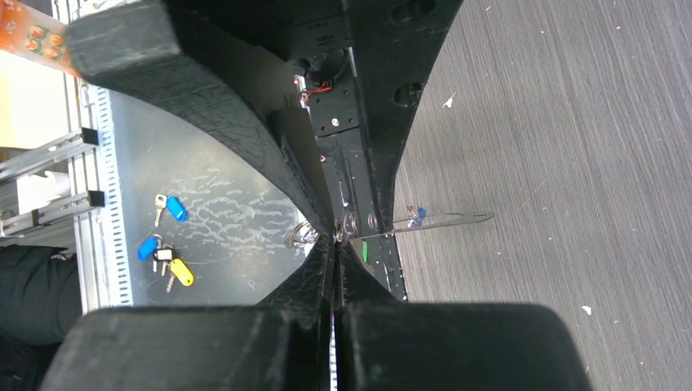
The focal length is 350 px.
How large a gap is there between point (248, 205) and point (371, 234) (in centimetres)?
19.3

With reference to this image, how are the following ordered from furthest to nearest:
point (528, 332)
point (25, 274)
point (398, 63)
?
point (25, 274)
point (398, 63)
point (528, 332)

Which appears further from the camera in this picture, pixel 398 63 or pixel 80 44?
pixel 398 63

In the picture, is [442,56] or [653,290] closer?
[653,290]

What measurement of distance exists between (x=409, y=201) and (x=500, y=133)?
0.441ft

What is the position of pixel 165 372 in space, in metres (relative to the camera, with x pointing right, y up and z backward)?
(-0.016, -0.015, -0.031)

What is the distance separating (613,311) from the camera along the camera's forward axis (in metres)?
0.371

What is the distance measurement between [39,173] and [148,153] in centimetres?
28.8

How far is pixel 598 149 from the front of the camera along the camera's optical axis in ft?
1.253

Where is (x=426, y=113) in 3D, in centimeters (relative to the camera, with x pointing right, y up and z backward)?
(10.7, 10.9, -44.6)

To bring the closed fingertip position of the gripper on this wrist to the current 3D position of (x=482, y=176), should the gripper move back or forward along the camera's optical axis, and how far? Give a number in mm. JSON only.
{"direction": "forward", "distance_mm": 272}

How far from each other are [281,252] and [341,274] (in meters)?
0.419

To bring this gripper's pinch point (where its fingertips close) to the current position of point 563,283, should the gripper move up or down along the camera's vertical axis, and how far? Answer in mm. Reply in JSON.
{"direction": "down", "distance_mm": 74}

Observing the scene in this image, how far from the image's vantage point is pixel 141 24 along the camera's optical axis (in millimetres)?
61

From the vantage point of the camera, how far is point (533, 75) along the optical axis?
407 mm

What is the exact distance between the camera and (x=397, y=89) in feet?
0.306

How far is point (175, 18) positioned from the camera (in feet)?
0.207

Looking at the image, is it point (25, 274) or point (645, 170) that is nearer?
point (645, 170)

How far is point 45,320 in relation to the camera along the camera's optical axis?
67.7cm

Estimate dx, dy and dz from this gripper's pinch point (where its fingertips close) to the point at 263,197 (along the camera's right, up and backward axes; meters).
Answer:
(-0.112, 0.021, -0.369)

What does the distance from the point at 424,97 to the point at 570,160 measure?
18.2 centimetres

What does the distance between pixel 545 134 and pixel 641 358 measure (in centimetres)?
25.5

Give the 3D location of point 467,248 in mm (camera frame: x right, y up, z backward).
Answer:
(152, -58, -423)

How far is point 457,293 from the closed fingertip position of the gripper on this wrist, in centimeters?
32.4

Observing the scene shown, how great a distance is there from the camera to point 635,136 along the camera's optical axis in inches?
14.63

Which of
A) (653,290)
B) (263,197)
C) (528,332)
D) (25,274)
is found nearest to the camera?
(528,332)

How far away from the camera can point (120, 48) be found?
6.2 centimetres
